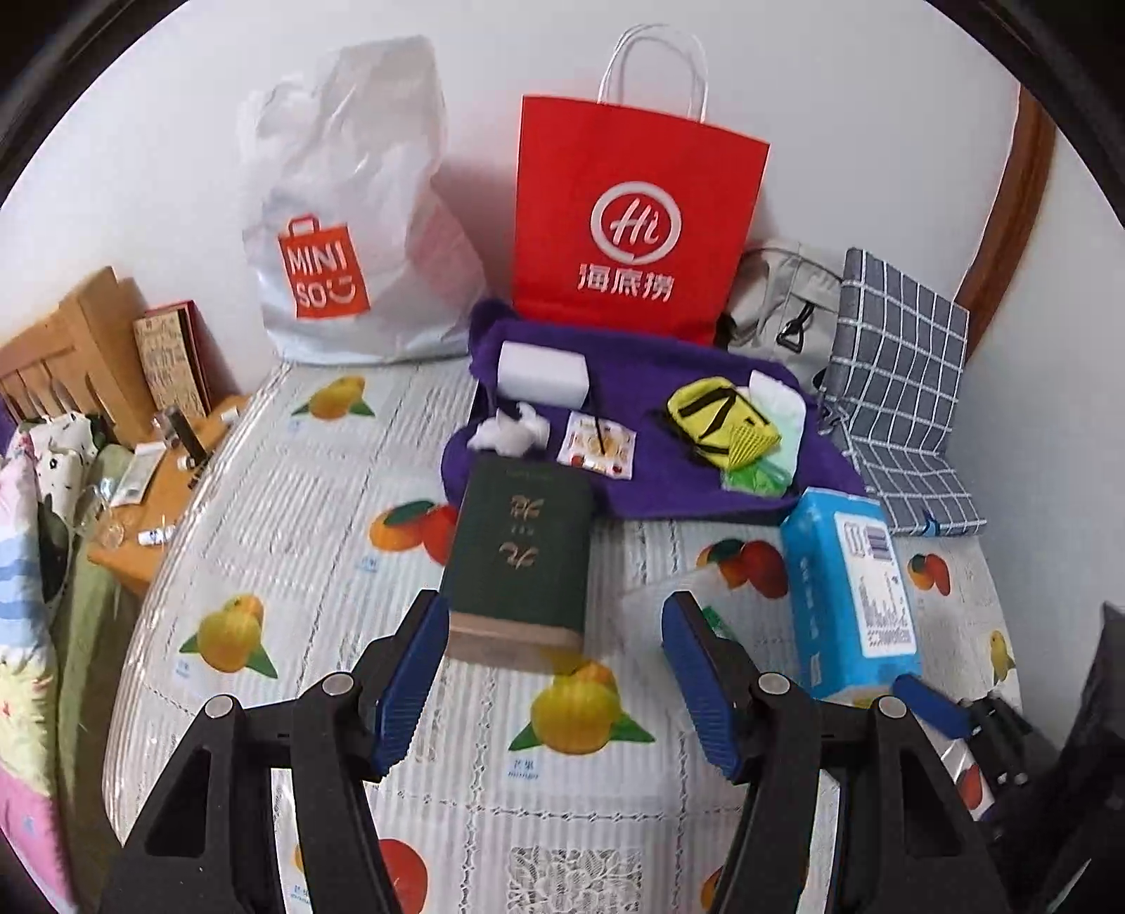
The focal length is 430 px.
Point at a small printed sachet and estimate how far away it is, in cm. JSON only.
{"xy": [598, 447], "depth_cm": 36.4}
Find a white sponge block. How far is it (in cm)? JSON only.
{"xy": [542, 370], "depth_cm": 37.5}
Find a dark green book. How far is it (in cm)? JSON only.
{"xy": [524, 556], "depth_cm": 23.3}
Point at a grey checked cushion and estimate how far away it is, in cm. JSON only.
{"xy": [901, 394], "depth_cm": 38.9}
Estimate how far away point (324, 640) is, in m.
0.245
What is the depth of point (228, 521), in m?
0.285
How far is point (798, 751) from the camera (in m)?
0.055
